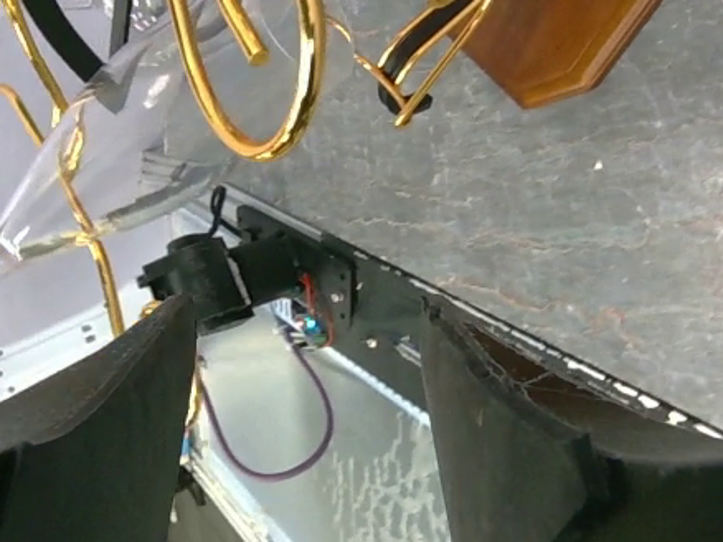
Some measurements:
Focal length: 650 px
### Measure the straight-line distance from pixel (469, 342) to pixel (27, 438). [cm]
7.2 centimetres

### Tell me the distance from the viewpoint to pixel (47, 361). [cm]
55.0 centimetres

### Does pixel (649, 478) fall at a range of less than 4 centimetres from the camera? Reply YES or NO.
NO

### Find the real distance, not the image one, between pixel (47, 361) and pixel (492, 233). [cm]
39.4 centimetres

